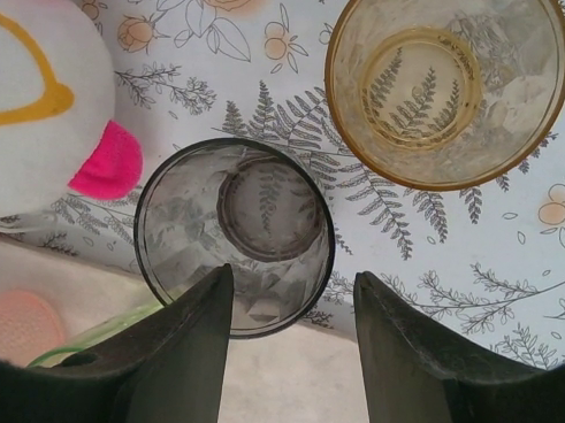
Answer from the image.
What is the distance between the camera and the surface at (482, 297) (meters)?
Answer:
0.225 m
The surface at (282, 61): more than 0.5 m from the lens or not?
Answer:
nope
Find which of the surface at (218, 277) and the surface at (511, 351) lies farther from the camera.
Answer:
the surface at (511, 351)
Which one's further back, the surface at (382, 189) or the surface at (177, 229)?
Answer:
the surface at (382, 189)
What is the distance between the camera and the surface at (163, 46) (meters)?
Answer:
0.231 m
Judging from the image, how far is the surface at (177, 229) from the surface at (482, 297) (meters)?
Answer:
0.153 m
